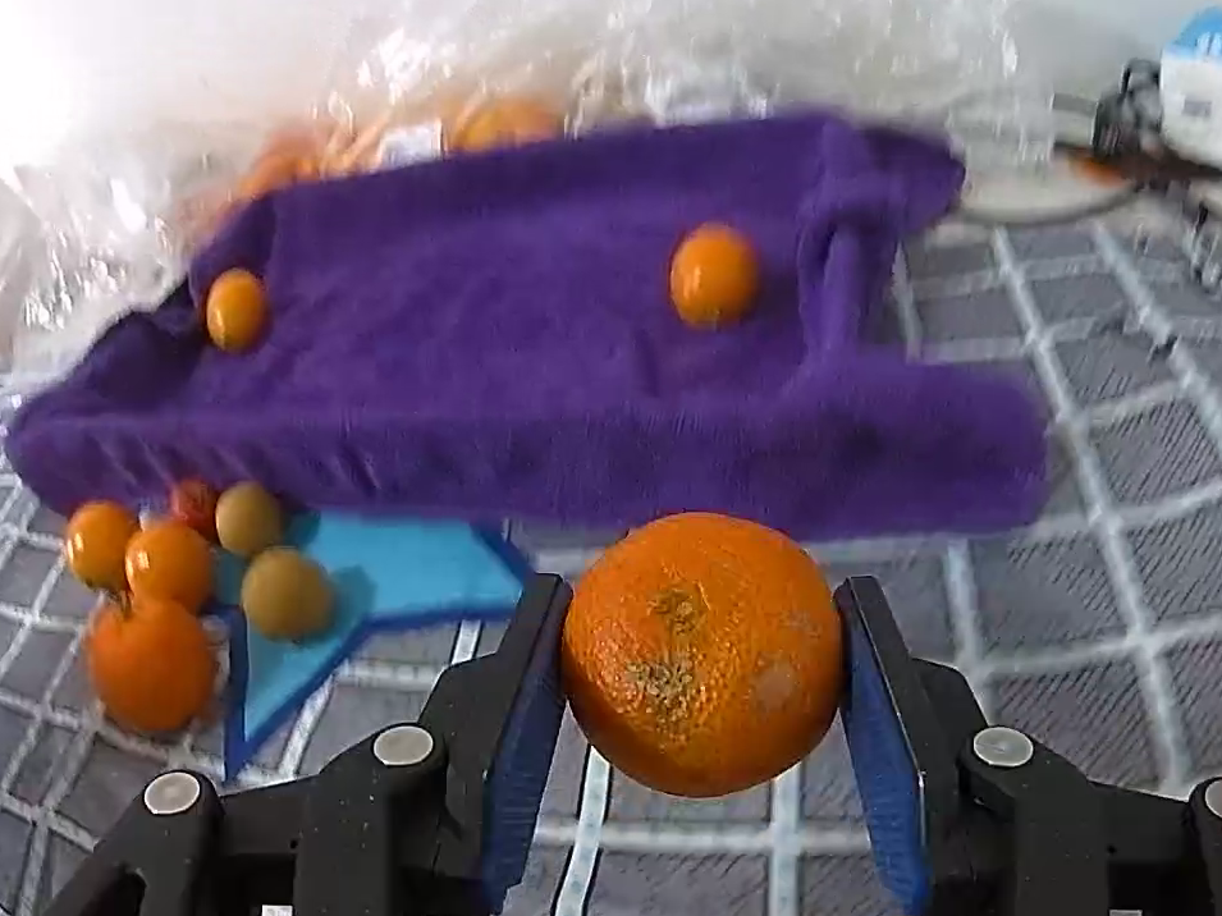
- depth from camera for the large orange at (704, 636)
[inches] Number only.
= 3.7
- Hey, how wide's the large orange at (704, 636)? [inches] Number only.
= 1.4
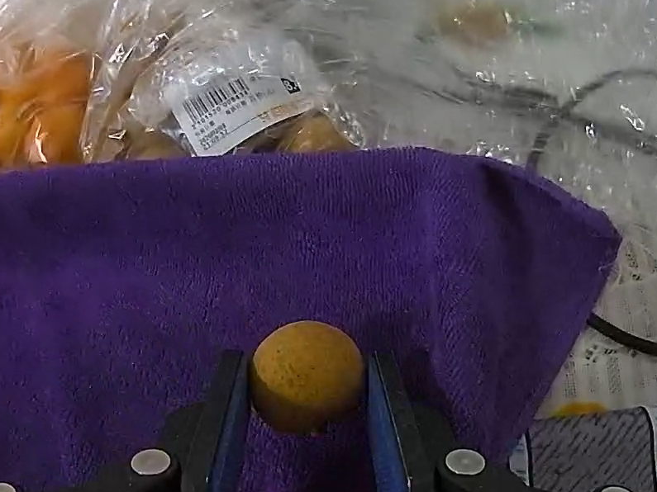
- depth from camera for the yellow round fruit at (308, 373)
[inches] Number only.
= 4.2
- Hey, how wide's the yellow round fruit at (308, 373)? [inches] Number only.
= 1.0
